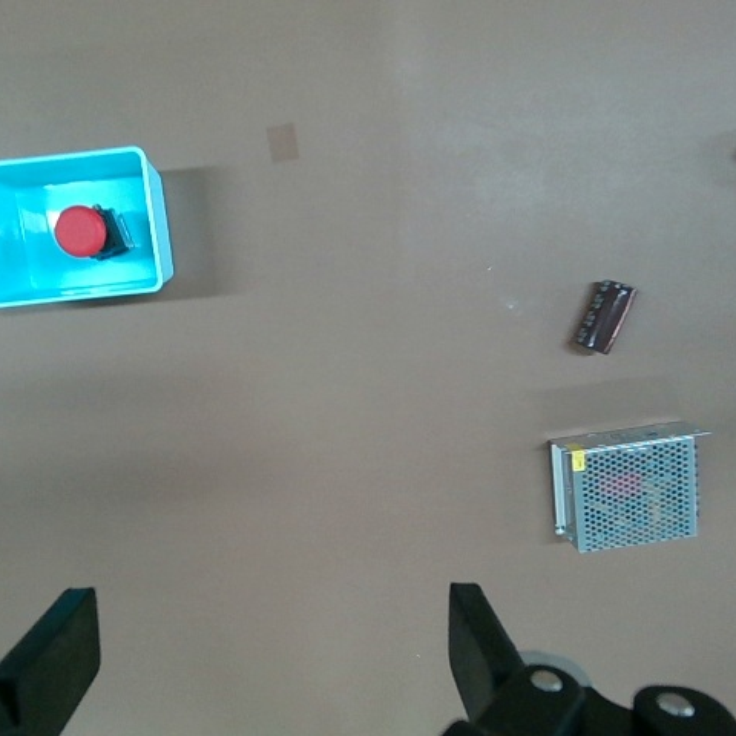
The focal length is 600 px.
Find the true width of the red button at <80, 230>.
4.0 cm.
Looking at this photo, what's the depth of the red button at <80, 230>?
44.4 cm.
